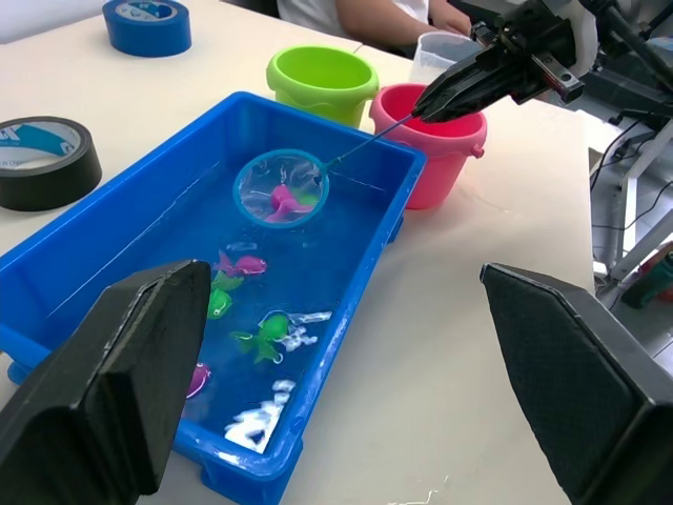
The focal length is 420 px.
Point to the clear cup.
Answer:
(447, 49)

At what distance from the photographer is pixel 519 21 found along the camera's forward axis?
0.878ft

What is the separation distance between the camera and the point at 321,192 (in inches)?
12.67

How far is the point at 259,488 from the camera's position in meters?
0.20

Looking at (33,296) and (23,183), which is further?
(23,183)

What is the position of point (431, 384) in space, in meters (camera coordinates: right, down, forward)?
(0.069, 0.095, 0.294)

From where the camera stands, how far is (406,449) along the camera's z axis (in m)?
0.26

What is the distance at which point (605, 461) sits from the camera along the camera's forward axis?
2.44 inches

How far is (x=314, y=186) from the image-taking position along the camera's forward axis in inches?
12.78

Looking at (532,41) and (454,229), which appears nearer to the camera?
(532,41)

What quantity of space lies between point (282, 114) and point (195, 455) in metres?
0.30

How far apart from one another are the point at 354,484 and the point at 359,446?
0.02m

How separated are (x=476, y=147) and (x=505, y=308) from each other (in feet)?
1.01

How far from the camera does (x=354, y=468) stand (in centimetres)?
24.6

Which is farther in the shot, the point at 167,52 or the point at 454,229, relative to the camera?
the point at 167,52

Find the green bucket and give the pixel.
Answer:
[323,83]

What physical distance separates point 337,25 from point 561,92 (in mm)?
807

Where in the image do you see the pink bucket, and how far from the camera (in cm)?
[441,138], 35.1 cm

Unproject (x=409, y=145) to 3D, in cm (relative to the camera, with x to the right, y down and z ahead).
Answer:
(6.6, -9.3, 36.5)

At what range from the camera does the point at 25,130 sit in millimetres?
384
